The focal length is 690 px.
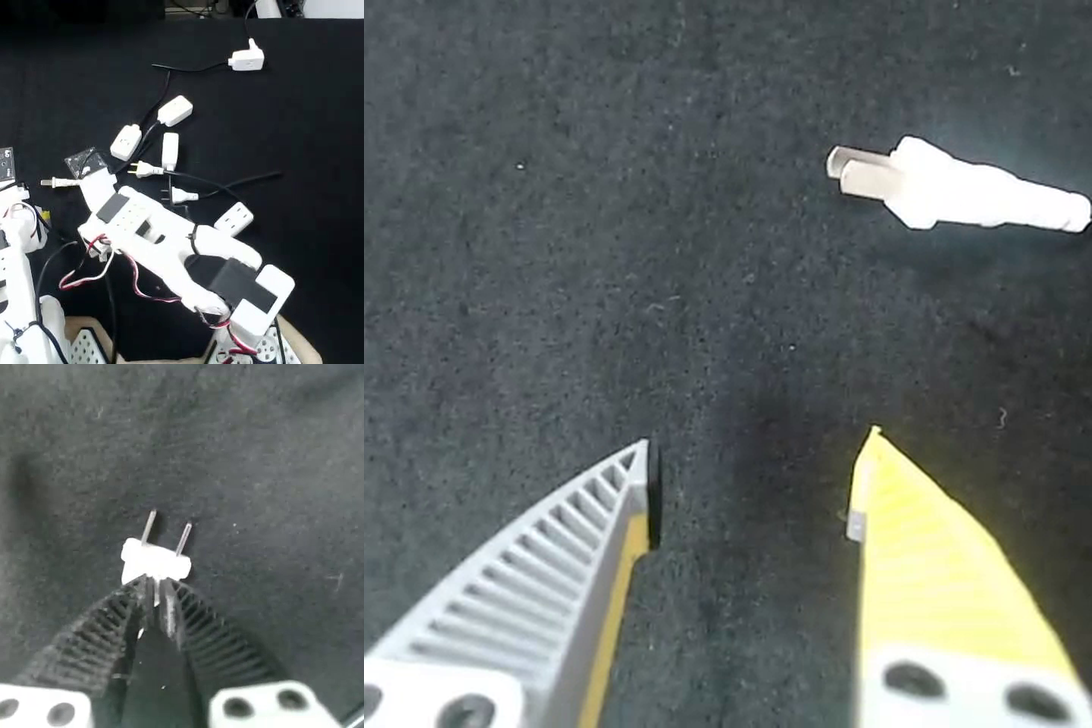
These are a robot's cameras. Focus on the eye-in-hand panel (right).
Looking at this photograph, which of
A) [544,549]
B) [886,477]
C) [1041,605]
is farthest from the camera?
[1041,605]

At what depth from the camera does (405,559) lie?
0.155 meters

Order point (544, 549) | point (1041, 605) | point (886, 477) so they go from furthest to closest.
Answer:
point (1041, 605) → point (886, 477) → point (544, 549)

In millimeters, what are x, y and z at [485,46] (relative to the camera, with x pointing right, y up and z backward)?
(-56, 73, -156)

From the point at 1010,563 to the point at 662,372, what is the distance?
0.085m

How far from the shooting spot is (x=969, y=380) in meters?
0.152

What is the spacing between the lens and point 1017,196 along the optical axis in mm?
144

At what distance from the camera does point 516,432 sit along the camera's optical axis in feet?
0.506

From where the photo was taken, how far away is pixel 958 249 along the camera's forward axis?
0.500 ft

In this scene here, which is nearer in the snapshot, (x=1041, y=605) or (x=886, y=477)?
(x=886, y=477)

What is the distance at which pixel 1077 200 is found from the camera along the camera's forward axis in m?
0.146

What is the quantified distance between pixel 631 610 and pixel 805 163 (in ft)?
0.349

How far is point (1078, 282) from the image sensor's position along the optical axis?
152 millimetres

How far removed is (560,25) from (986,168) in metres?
0.099

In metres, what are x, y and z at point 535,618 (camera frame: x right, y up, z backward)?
(-0.024, -0.032, -0.086)

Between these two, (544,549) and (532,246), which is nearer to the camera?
(544,549)

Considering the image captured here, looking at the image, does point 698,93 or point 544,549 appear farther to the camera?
point 698,93

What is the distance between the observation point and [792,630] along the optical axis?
0.152 m

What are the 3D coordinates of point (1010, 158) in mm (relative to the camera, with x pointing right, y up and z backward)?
(61, 44, -152)

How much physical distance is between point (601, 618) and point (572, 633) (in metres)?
0.012

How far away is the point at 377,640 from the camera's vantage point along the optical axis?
154mm

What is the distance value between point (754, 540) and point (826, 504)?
0.018 meters
